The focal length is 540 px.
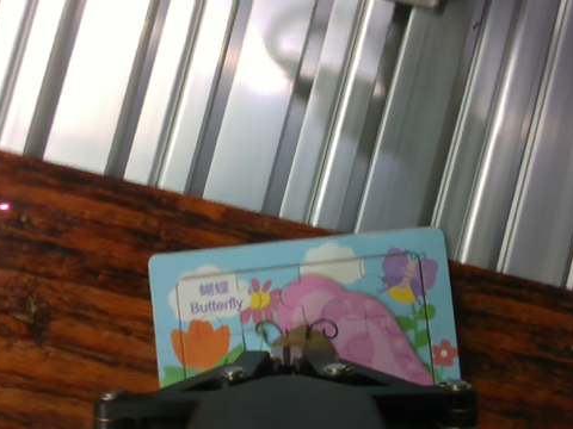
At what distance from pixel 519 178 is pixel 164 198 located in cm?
18.4

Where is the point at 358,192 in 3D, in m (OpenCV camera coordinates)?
(0.037, -0.011, 0.277)

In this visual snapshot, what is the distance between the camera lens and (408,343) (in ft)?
0.886

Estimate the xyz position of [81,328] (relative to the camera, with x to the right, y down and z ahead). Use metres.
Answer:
(-0.100, 0.056, 0.266)

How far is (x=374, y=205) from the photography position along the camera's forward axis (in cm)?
27.7

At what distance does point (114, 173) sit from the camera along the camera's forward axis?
10.66 inches

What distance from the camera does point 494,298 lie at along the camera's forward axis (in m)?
0.279

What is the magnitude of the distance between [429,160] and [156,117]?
141 millimetres

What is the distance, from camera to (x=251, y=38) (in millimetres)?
276

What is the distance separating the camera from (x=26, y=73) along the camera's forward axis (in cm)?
27.0

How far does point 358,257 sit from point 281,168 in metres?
0.060

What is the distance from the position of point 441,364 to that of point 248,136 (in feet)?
0.494

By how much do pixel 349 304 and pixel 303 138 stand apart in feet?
0.286

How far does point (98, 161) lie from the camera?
27.0cm

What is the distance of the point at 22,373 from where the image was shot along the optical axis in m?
0.264

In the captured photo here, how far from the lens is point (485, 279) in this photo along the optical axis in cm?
27.8

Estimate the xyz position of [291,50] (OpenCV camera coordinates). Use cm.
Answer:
(0.3, -8.4, 27.7)

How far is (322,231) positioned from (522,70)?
5.33 inches
